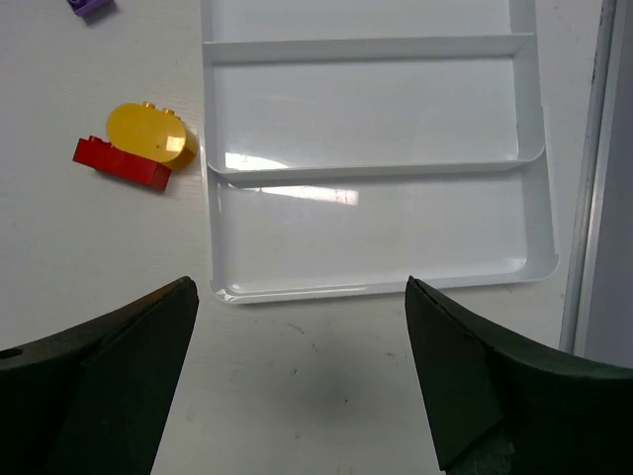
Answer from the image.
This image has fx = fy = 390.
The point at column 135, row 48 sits 328 millimetres from the camera.
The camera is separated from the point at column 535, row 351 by 80 millimetres.
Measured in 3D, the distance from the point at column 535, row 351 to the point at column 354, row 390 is 274 millimetres.
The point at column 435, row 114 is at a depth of 332 millimetres.
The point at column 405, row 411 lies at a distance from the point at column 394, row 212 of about 173 millimetres.
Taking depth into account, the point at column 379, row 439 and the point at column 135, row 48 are 397 millimetres apart.
